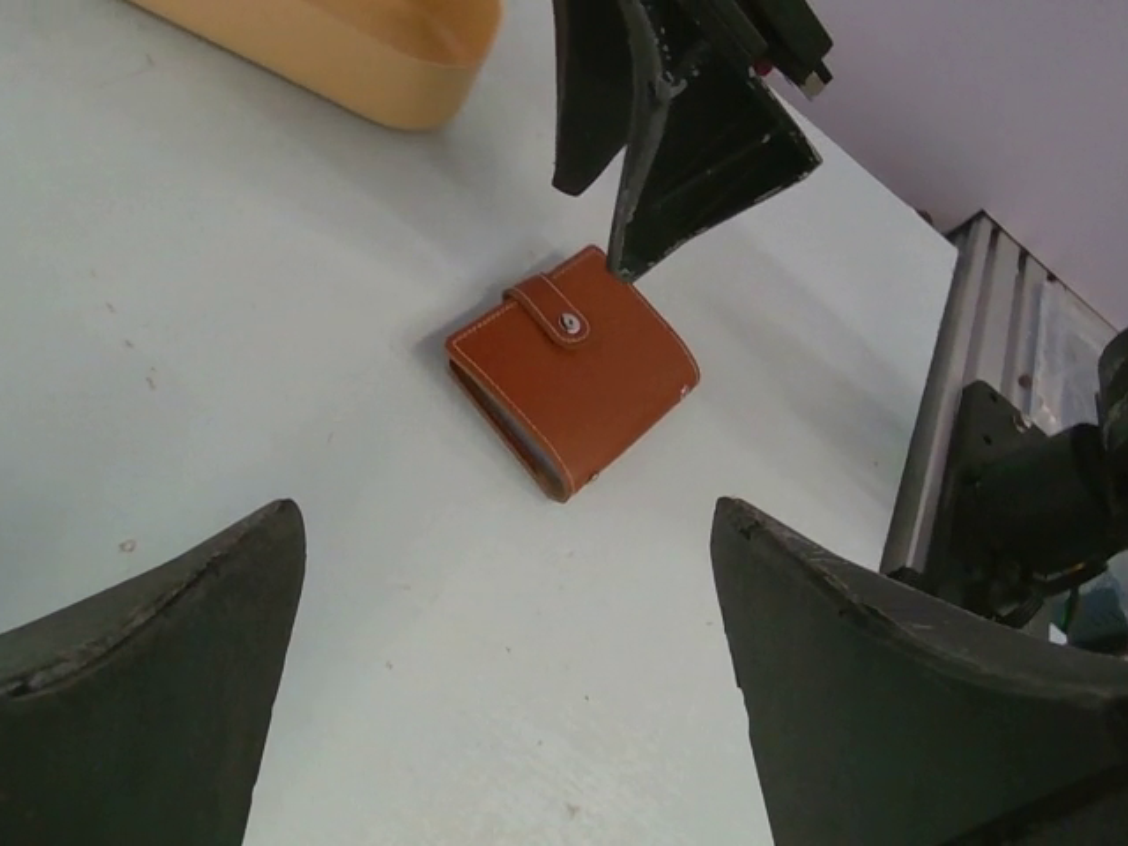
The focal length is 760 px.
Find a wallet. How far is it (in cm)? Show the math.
Pixel: (575, 371)
Edges: (509, 289), (634, 442)
Apparent size = sqrt((634 - 509)**2 + (442 - 289)**2) = 198 px
True size ~ 8.2 cm
Distance from the camera = focal length * true size / apparent size = 760 * 8.2 / 198 = 31.5 cm
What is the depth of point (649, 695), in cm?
27.6
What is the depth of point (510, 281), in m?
0.34
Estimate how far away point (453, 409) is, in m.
0.30
